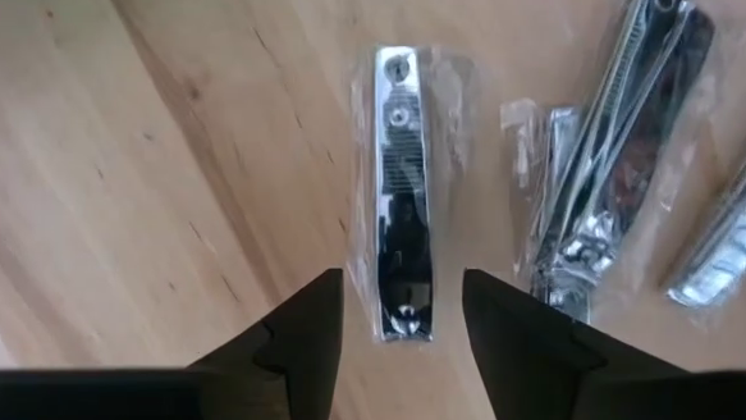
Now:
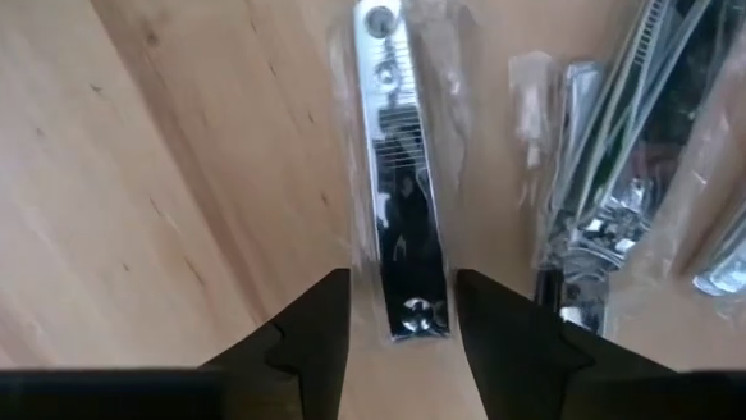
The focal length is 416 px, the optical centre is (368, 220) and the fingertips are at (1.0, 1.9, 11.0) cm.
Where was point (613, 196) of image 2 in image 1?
[588, 225]
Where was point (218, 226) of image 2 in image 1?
[250, 249]
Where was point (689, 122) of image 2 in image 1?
[653, 159]
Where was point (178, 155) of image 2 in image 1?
[217, 190]
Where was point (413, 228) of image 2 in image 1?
[410, 245]
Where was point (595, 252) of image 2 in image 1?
[575, 272]
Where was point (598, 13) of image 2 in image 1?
[575, 65]
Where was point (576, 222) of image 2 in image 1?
[558, 246]
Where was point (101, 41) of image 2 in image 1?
[153, 98]
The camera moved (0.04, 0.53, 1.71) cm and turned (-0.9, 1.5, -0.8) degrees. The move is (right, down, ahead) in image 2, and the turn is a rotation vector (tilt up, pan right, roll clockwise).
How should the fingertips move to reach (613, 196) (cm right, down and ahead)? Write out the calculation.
In image 1: (588, 225)
Lens distortion: small
Corrected for the turn = (588, 225) rotated by (0.9, -1.5, 0.8) degrees = (574, 221)
Disparity in x = 574 - 613 = -39 px
Pixels from centre = 574 - 368 = 206 px
Depth = (focal length * move right - pixels from centre * move ahead) / disparity = (416 * 0.04 - 206 * 1.71) / (-39) = (16.64 - 352.26) / (-39) = -335.62 / (-39) = 8.6 cm
Right of the camera = (x - centre x) * depth / focal length = (613 - 368) * 8.6 / 416 = 5.1 cm
Down from the camera = (y - centre y) * depth / focal length = (196 - 220) * 8.6 / 416 = -0.5 cm
From the fingertips = (right, down, depth) - fingertips = (5.1, -0.5, 8.6) - (1.0, 1.9, 11.0) = (4.1, -2.4, -2.4) cm
Is that point where the fingertips would close? no
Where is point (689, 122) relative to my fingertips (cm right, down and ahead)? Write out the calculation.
In image 1: (653, 159)
Lens distortion: small
Corrected for the turn = (653, 159) rotated by (0.9, -1.5, 0.8) degrees = (639, 157)
Disparity in x = 639 - 689 = -50 px
Pixels from centre = 639 - 368 = 271 px
Depth = (focal length * move right - pixels from centre * move ahead) / disparity = (416 * 0.04 - 271 * 1.71) / (-50) = (16.64 - 463.41) / (-50) = -446.77 / (-50) = 8.9 cm
Right of the camera = (x - centre x) * depth / focal length = (689 - 368) * 8.9 / 416 = 6.9 cm
Down from the camera = (y - centre y) * depth / focal length = (122 - 220) * 8.9 / 416 = -2.1 cm
From the fingertips = (right, down, depth) - fingertips = (6.9, -2.1, 8.9) - (1.0, 1.9, 11.0) = (5.9, -4.0, -2.1) cm
Is that point where the fingertips would close? no
